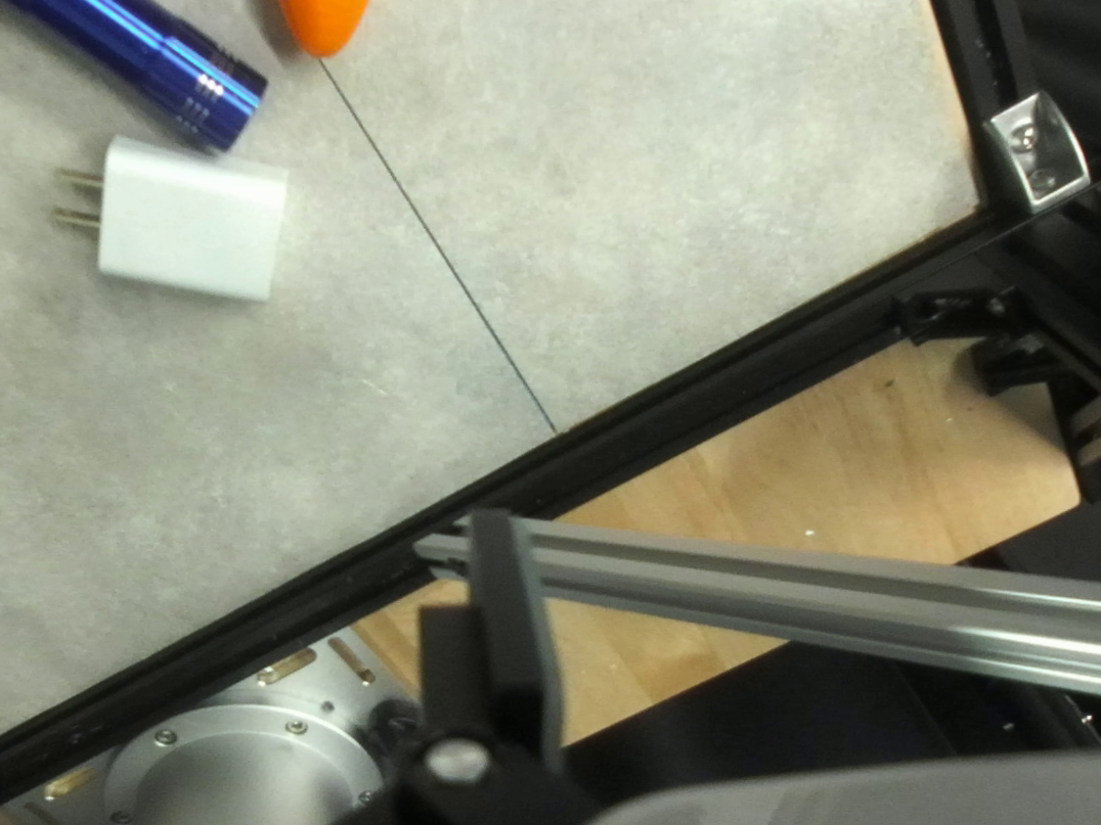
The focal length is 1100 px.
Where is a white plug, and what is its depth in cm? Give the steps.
Position in the image: (185, 222)
Edge pixels: (155, 282), (179, 152)
Size in pixels = √((179 - 155)² + (282 - 152)²) = 132 px
Physical size ≈ 3.9 cm
Distance from the camera = focal length · physical size / size in pixels = 1100 · 3.9 / 132 = 32.5 cm
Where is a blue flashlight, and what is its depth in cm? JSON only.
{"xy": [171, 84], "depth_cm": 30.8}
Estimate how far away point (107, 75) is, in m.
0.324
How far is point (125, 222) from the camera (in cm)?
32.3
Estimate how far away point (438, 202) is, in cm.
35.3
